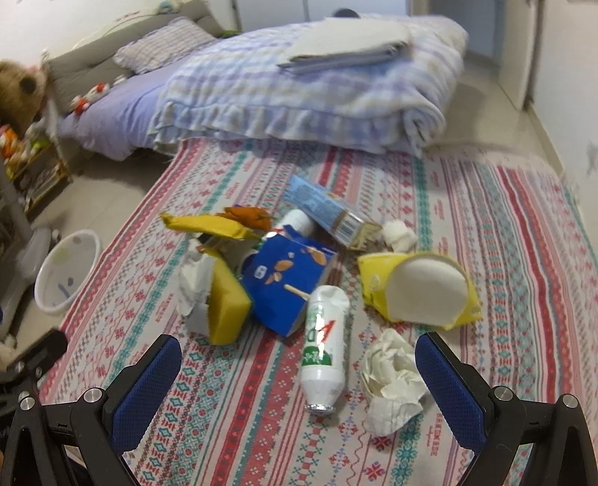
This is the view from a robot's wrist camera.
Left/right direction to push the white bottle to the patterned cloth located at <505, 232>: right.
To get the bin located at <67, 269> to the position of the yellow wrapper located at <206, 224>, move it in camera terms 15.5 inches right, 2.6 inches up and 6.1 inches back.
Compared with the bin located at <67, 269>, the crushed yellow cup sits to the right in the photo.
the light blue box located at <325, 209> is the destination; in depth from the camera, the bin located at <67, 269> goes closer
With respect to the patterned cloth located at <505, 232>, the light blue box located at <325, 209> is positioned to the left in the frame.
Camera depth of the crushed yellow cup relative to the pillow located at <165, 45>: closer.
